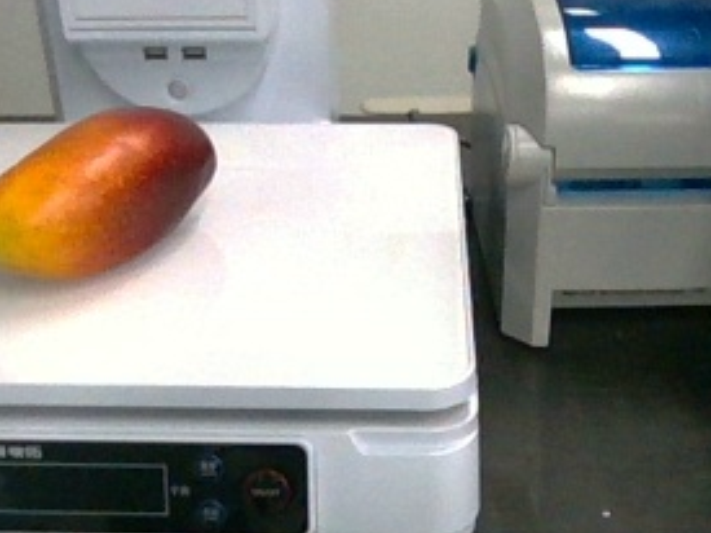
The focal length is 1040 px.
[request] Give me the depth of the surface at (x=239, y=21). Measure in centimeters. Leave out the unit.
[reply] 64.0
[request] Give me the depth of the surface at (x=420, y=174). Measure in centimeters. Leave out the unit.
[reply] 55.6
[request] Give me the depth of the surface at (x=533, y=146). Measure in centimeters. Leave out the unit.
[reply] 51.9
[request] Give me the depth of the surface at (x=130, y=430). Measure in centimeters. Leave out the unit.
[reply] 37.8
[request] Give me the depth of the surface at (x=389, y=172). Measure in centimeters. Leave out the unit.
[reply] 56.0
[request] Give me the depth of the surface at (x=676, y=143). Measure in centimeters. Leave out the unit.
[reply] 50.6
